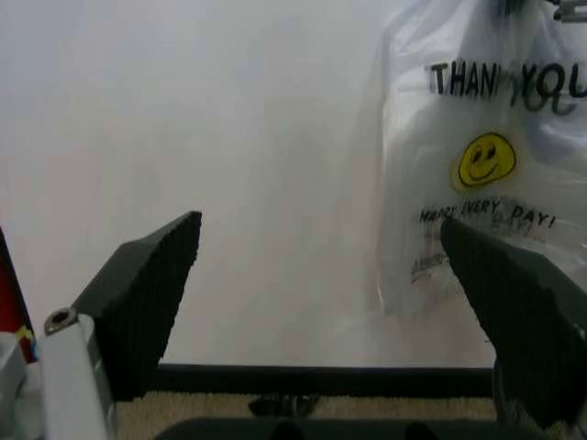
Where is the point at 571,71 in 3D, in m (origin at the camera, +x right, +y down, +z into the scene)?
(0.333, -0.135, 0.354)

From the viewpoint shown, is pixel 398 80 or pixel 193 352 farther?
pixel 193 352

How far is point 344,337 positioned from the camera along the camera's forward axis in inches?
21.69

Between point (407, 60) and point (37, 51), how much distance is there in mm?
515

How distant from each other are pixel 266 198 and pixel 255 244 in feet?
0.21

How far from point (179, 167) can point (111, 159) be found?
0.352ft

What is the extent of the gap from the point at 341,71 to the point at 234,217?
9.32 inches

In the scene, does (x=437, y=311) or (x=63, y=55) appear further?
(x=437, y=311)

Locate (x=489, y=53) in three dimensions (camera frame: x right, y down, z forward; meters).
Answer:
(0.255, -0.164, 0.382)

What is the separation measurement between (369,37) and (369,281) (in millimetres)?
292

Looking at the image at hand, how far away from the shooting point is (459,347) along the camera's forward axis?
55.2 centimetres

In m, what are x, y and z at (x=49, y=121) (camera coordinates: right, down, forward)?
(-0.369, -0.116, 0.452)

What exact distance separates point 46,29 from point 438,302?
2.267ft

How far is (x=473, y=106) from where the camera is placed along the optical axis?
0.39 m

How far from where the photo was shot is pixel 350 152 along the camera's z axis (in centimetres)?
45.9

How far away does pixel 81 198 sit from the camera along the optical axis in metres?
0.48

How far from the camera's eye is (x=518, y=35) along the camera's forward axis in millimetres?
388

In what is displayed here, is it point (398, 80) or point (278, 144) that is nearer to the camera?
point (398, 80)

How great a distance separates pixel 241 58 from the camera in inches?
16.74

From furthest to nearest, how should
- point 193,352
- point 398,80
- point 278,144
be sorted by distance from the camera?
1. point 193,352
2. point 278,144
3. point 398,80

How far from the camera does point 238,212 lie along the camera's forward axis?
1.601ft

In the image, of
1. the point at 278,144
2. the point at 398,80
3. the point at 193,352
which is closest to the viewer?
the point at 398,80

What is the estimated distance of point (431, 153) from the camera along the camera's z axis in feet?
1.25
